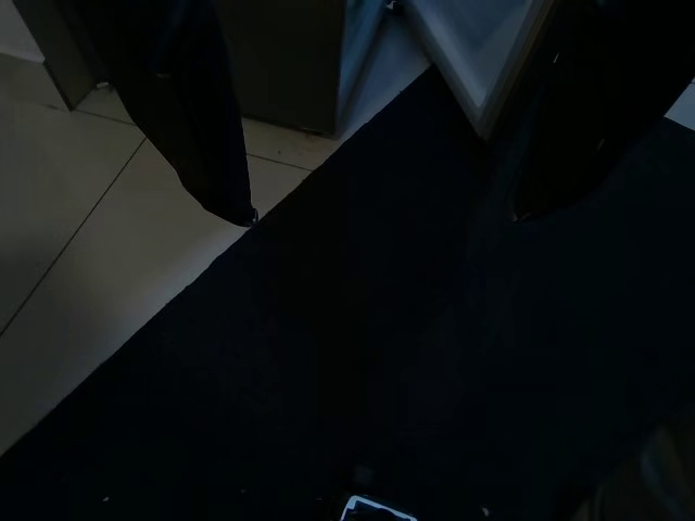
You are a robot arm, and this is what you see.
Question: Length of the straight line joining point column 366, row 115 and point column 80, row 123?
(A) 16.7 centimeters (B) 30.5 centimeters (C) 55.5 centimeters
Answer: (C)

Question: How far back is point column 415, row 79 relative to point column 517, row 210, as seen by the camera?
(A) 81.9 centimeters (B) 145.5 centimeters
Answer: (A)

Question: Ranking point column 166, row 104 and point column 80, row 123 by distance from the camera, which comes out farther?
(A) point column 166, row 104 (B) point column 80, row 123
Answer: (B)

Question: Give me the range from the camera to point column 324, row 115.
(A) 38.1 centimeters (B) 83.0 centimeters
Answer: (B)

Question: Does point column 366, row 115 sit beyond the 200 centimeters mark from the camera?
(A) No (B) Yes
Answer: (A)

